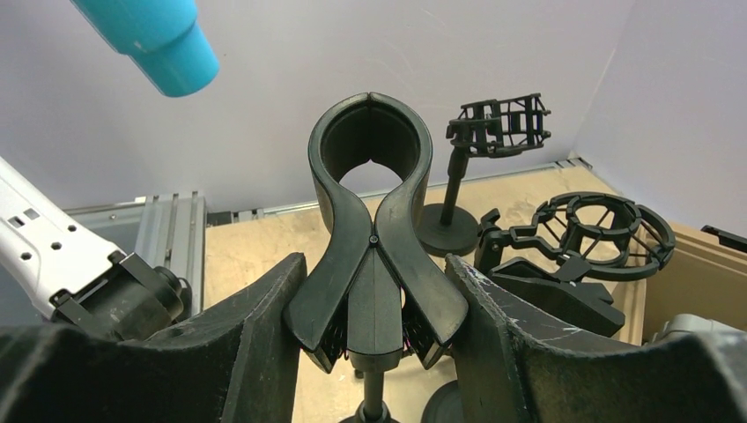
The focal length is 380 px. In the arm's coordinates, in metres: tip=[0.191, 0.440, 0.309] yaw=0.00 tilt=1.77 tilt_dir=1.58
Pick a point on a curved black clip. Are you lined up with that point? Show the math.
Curved black clip: pixel (343, 316)
Spot straight below the gripper: (375, 284)
Error right in the image ~ -0.010 m
Error up in the image ~ -0.035 m
Image right, in the arm's axes = (cos(yaw), sin(yaw)) = (cos(0.00), sin(0.00)) = (1.000, 0.000)
Image up, in the arm's axes = (-sin(yaw), cos(yaw)) = (0.000, 1.000)
Move = error right * image right + error up * image up = -0.010 * (1.000, 0.000) + (-0.035) * (0.000, 1.000) = (-0.010, -0.035) m
Goal = tip + move = (0.191, 0.440) + (-0.010, -0.035) = (0.181, 0.405) m
Length of the move = sqrt((-0.010)**2 + (-0.035)**2) = 0.036 m
Lined up (within 0.02 m)? 0.036 >= 0.02, so no
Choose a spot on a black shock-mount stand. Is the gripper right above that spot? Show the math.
Black shock-mount stand: pixel (489, 119)
Spot straight below the gripper: (375, 284)
Error right in the image ~ 0.117 m
Error up in the image ~ 0.274 m
Image right, in the arm's axes = (cos(yaw), sin(yaw)) = (cos(0.00), sin(0.00)) = (1.000, 0.000)
Image up, in the arm's axes = (-sin(yaw), cos(yaw)) = (0.000, 1.000)
Move = error right * image right + error up * image up = 0.117 * (1.000, 0.000) + 0.274 * (0.000, 1.000) = (0.117, 0.274) m
Goal = tip + move = (0.191, 0.440) + (0.117, 0.274) = (0.308, 0.714) m
Length of the move = sqrt(0.117**2 + 0.274**2) = 0.298 m
Lined up (within 0.02 m)? 0.298 >= 0.02, so no
